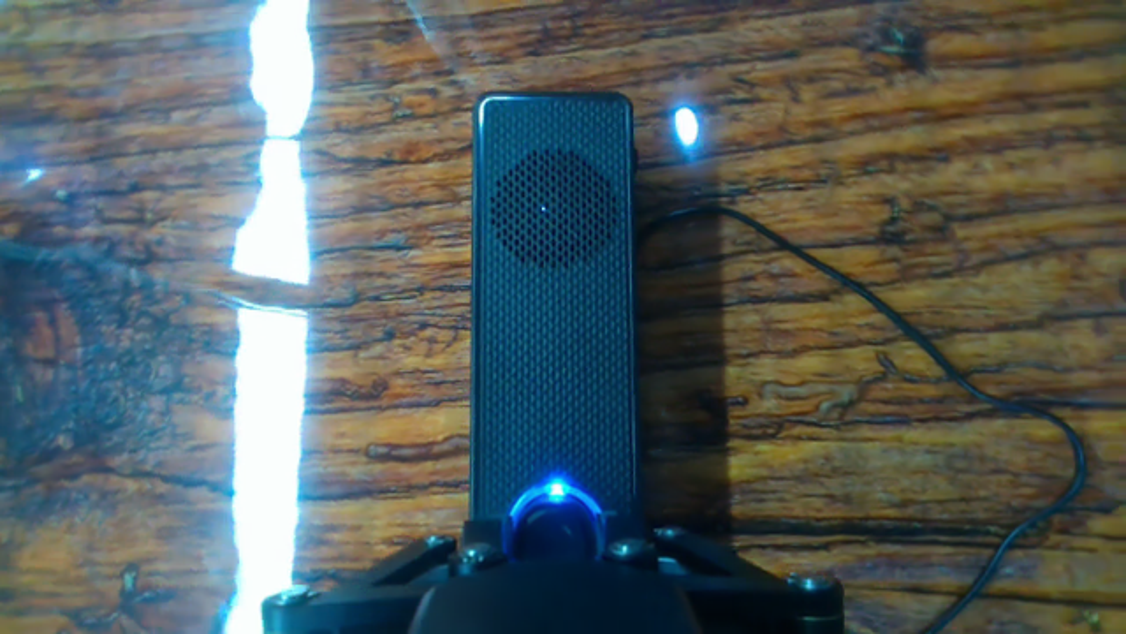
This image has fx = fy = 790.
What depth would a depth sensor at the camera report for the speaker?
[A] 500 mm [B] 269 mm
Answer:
B
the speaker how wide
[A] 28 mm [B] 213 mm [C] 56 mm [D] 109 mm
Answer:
C
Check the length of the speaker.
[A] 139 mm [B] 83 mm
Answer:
A
